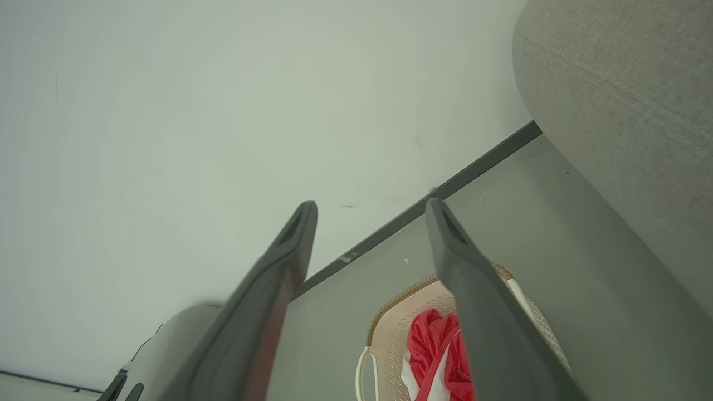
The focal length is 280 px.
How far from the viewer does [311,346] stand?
849mm

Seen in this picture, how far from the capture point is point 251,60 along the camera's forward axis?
0.469 metres

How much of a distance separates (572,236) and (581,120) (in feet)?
0.998

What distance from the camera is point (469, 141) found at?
1.955 feet

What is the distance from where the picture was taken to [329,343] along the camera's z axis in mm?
792

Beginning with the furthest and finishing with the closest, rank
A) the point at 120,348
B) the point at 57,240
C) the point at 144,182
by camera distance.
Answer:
the point at 120,348, the point at 57,240, the point at 144,182

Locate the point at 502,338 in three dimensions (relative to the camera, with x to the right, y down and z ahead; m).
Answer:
(0.032, 0.031, 0.060)

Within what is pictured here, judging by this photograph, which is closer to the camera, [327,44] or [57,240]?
[327,44]

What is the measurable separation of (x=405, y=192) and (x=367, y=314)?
339mm

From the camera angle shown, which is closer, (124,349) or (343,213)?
(343,213)

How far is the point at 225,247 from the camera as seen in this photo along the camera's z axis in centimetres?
84.5

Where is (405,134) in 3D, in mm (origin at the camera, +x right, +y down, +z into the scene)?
(100, -132, 580)

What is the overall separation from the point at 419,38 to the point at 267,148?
364 millimetres

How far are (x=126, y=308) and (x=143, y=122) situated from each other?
0.999m

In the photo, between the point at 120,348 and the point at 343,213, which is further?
the point at 120,348

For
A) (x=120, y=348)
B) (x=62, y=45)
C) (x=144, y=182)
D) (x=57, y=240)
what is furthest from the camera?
(x=120, y=348)

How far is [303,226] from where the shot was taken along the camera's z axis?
95mm

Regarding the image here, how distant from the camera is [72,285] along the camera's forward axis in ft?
3.311

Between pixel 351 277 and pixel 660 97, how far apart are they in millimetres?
800

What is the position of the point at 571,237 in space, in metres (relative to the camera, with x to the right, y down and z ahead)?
(0.355, 0.066, 0.453)

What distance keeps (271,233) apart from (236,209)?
0.403 ft

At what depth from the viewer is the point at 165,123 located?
550 mm

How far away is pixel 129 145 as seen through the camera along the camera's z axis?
58.2cm
